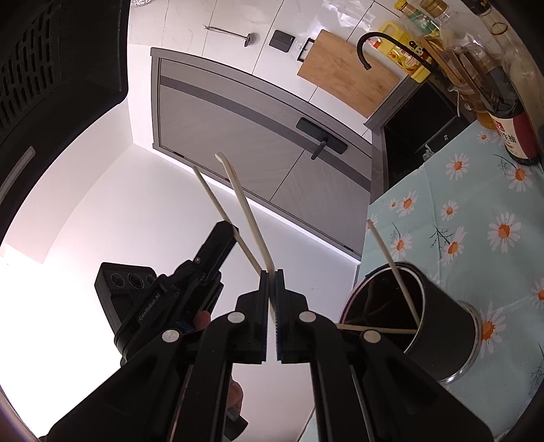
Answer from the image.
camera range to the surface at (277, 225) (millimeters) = 1681
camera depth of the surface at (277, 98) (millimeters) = 891
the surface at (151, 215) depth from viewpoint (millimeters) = 1394
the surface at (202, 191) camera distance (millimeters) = 1593
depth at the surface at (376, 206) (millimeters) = 525
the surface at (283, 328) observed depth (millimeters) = 77
